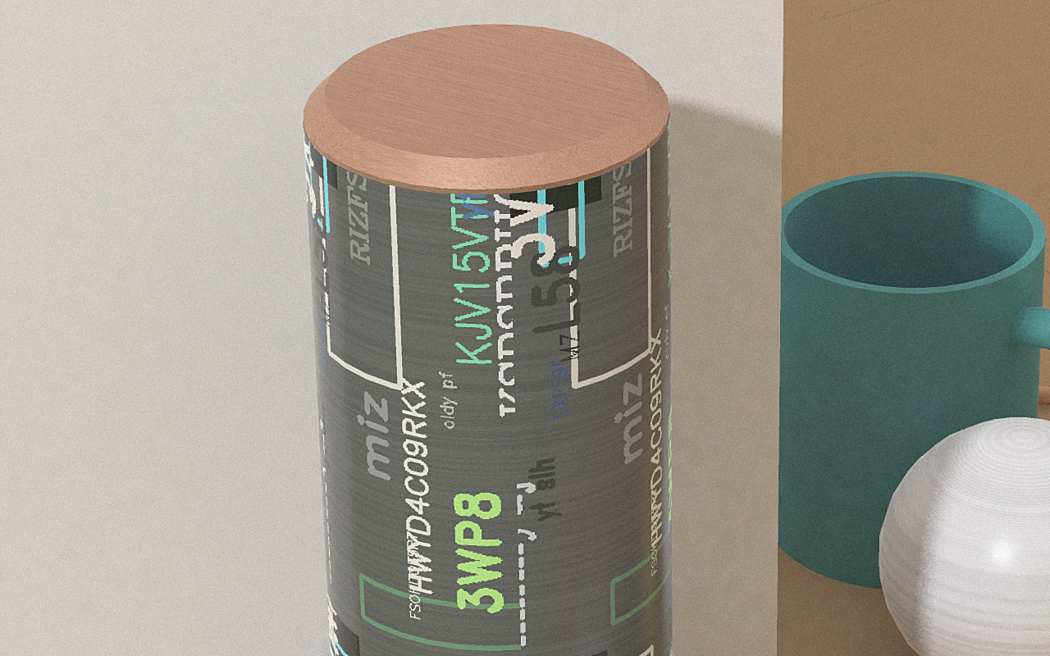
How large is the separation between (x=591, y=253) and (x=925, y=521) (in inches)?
9.81

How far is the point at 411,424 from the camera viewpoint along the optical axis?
0.712m

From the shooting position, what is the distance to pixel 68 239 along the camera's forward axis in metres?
0.767

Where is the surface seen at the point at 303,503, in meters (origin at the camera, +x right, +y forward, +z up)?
(-0.046, 0.822, -0.036)

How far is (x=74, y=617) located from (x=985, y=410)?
27.2cm

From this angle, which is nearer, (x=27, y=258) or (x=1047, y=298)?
(x=27, y=258)

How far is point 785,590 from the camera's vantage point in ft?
3.281

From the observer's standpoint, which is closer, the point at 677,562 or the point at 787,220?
the point at 677,562

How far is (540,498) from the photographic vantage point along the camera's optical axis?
71.7 cm

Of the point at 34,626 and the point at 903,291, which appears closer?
the point at 34,626

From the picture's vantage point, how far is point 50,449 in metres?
0.785

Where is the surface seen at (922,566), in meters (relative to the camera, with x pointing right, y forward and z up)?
(0.093, 0.926, -0.056)

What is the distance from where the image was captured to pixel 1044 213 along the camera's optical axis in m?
1.184

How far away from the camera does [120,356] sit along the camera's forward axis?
30.88 inches

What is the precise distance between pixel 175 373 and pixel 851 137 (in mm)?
478

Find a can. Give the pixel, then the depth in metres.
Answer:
(493, 345), 0.701 metres

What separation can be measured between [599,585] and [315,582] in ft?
0.383

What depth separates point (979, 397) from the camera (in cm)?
97.7
